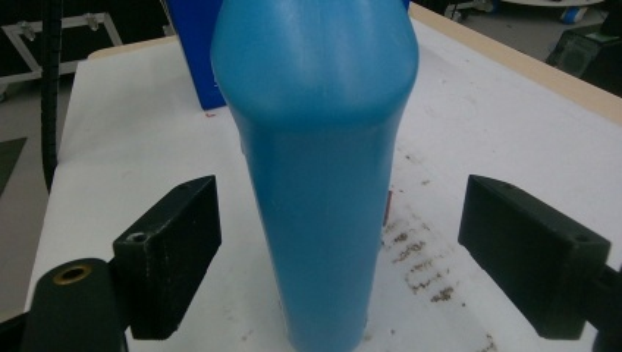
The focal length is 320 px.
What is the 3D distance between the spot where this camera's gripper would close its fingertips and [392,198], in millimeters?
146

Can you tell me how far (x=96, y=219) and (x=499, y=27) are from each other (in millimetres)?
2561

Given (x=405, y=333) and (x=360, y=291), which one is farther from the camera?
(x=405, y=333)

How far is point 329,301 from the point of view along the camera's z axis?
0.113 meters

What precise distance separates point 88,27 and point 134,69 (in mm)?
1543

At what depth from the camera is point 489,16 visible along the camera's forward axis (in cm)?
224.4

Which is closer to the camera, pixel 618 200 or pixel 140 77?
pixel 618 200

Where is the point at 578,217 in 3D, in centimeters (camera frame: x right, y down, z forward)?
(19.4, 3.1, 22.9)

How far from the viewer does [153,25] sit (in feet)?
5.474

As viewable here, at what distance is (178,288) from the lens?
0.242ft

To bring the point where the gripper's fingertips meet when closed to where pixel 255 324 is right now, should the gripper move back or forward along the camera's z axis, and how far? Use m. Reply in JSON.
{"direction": "forward", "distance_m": 0.071}

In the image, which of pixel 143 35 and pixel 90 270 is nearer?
pixel 90 270

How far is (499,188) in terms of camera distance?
0.088m

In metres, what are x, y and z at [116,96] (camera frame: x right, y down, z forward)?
(-0.227, -0.093, 0.371)

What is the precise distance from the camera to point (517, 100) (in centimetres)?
33.7

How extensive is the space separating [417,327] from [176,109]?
12.14 inches

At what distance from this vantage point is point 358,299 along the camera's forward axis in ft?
0.414

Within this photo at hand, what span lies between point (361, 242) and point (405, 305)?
114 mm

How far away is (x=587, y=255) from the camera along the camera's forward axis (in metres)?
0.063

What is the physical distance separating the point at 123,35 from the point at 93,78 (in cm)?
153.9

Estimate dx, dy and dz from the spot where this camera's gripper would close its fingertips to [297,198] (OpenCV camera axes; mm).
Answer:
(-12, -1, -33)

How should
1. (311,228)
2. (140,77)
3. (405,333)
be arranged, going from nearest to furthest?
(311,228), (405,333), (140,77)

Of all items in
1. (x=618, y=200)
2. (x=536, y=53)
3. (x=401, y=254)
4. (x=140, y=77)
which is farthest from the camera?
(x=536, y=53)

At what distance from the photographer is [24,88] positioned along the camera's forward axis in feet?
5.732

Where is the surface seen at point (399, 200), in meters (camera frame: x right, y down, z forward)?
(0.069, 0.019, 0.245)

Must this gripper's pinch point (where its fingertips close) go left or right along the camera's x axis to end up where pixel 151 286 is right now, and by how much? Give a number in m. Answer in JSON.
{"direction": "left", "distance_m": 0.042}

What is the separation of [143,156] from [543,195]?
339 mm
